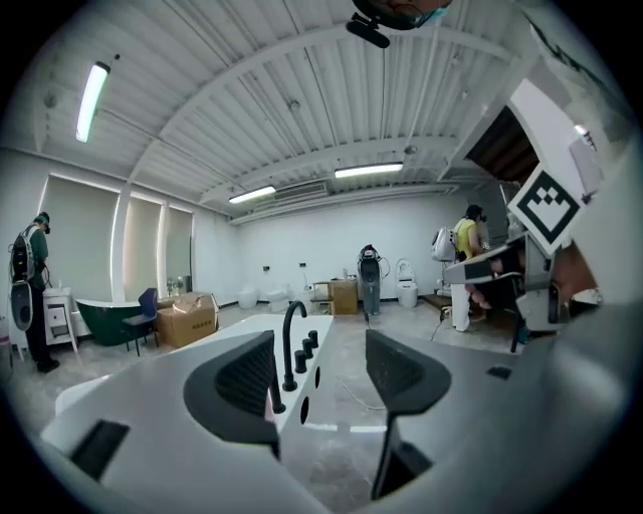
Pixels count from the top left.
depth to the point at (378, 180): 135 in
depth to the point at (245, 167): 102 in
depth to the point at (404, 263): 133 in
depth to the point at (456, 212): 124 in
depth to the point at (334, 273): 157 in
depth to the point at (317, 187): 129 in
